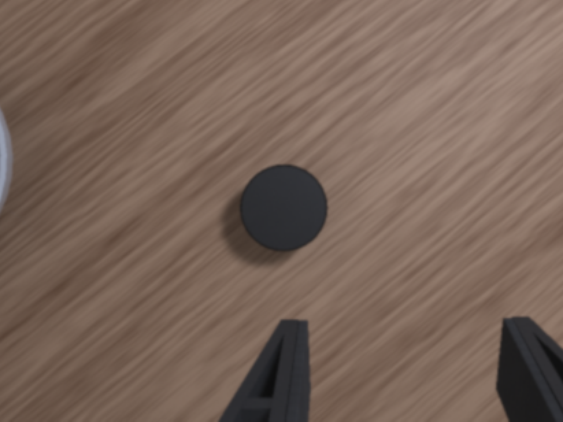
In this image, how far are the gripper's fingertips from the cylinder?
Roughly 19.1 centimetres.
In this image, how far are the gripper's fingertips from the spot at (259, 228)?
Roughly 19.3 centimetres.
In this image, how far are the gripper's fingertips from the spot at (262, 102)?
Roughly 23.4 centimetres.
